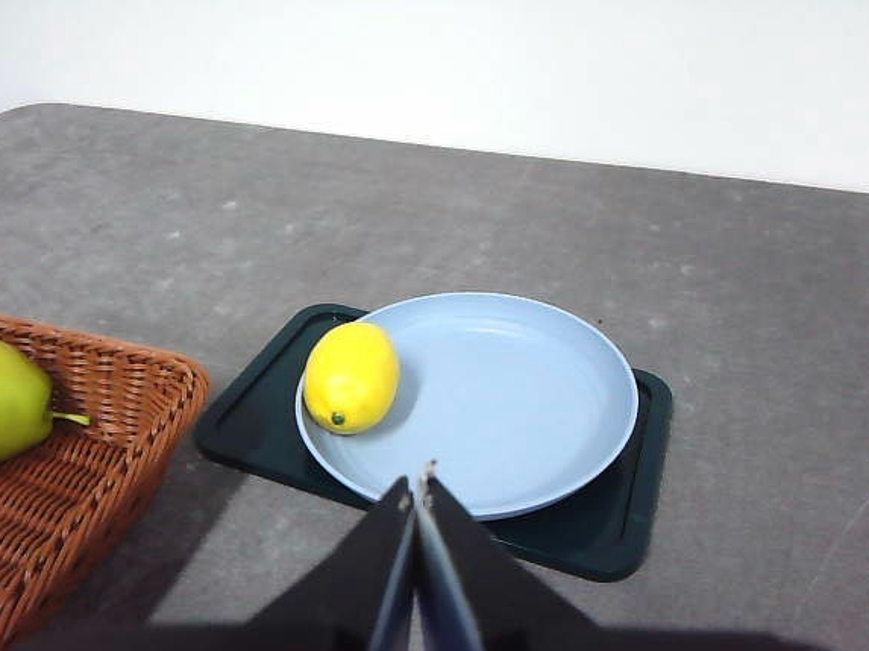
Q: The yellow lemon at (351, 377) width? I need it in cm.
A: The physical width of the yellow lemon at (351, 377) comes out to 5.5 cm.
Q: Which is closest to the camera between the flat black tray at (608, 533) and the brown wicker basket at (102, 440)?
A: In the depth comparison of the flat black tray at (608, 533) and the brown wicker basket at (102, 440), the closer one is the flat black tray.
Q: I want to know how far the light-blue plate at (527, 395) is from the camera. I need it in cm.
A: The light-blue plate at (527, 395) has a depth from the camera of 42.4 cm.
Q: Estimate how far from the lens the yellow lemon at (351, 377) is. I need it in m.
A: The estimated depth of the yellow lemon at (351, 377) from the camera is 0.376 m.
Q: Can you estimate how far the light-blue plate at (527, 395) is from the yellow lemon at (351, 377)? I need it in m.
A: The segment joining the yellow lemon at (351, 377) and the light-blue plate at (527, 395) has a length of 0.116 m.
